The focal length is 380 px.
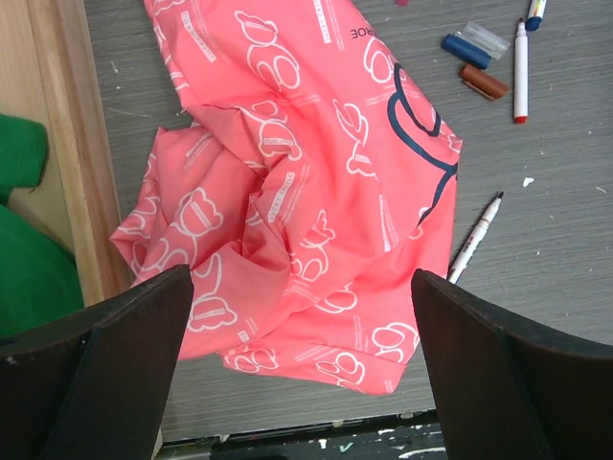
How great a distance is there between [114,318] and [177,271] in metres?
0.044

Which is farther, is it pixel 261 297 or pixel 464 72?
pixel 464 72

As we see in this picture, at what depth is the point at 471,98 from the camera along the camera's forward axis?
0.319 metres

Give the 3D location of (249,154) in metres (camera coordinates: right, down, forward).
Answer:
(-0.040, -0.053, 0.259)

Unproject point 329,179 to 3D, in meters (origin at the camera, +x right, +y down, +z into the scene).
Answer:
(0.016, -0.038, 0.274)

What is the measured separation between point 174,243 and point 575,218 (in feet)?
1.091

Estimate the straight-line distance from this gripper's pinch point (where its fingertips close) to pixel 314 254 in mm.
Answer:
117

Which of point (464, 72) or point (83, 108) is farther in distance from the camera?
point (464, 72)

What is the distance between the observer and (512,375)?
0.077 metres

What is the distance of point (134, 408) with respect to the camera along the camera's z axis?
9.9cm

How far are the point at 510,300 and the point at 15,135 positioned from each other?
0.433 metres

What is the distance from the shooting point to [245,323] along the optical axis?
0.851 ft

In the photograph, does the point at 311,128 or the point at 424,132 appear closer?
the point at 311,128

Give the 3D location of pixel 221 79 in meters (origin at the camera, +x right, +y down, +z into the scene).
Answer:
(-0.062, -0.112, 0.274)

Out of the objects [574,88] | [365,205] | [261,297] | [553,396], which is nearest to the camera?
[553,396]

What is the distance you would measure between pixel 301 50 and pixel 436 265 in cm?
19.6

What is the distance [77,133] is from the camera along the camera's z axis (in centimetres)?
27.5

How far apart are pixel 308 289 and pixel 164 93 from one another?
207 mm

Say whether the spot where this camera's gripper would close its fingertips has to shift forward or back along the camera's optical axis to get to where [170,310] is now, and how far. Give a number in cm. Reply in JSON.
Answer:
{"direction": "back", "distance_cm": 2.6}

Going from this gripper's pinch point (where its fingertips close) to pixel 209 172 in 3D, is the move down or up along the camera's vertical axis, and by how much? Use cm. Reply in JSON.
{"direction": "up", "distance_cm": 5.7}

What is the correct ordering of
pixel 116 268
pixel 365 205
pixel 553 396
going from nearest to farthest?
pixel 553 396 < pixel 365 205 < pixel 116 268

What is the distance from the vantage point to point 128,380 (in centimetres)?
9.6

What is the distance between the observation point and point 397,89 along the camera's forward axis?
11.36 inches

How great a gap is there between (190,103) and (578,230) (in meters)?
0.341

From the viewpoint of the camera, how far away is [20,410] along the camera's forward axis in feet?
0.201

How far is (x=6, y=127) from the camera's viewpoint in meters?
0.288

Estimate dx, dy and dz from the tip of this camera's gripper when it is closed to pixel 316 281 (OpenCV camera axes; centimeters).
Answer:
(0.9, 2.0, 13.3)
